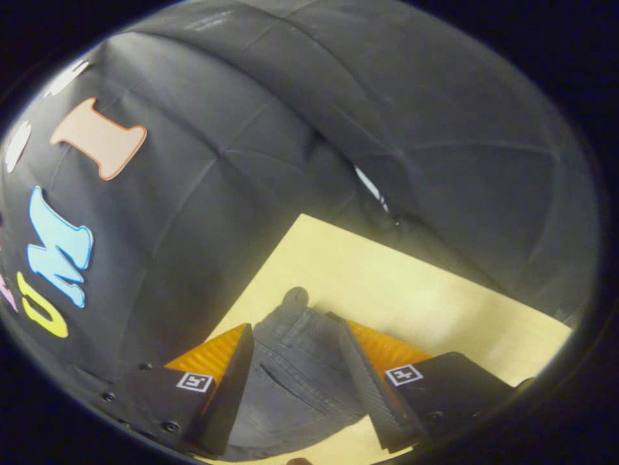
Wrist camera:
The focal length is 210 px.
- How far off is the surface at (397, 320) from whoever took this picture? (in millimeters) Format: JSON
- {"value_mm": 200}
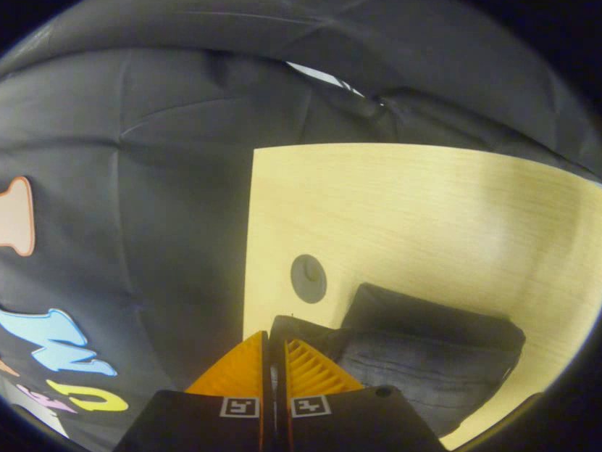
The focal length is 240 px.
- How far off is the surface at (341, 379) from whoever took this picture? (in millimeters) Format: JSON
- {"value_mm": 81}
